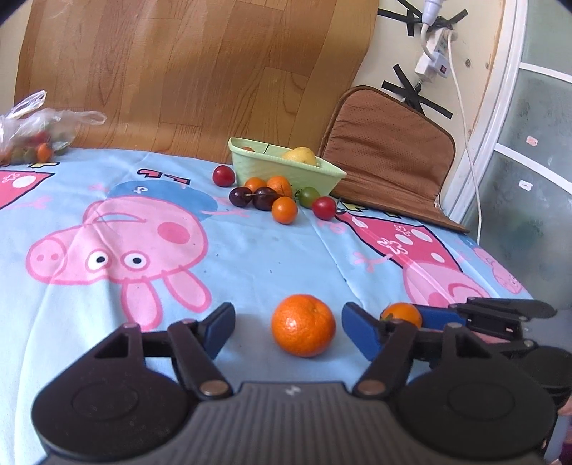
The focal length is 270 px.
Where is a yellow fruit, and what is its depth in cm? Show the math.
Position in the image: (300, 154)
Endpoints: (286, 152), (316, 158)
Size in the image = sqrt((316 - 286)**2 + (158 - 152)**2) = 31 px
Physical size ~ 5.3 cm
Distance = focal length * physical size / size in the image = 270 * 5.3 / 31 = 46.2 cm
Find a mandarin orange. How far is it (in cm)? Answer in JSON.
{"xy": [303, 324], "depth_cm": 14.0}
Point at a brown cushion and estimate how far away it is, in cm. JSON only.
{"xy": [389, 153], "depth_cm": 55.1}
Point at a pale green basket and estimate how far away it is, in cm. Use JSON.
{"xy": [286, 168], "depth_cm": 33.3}
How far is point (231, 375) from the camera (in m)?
0.127
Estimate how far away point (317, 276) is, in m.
0.225
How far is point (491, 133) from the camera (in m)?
0.525
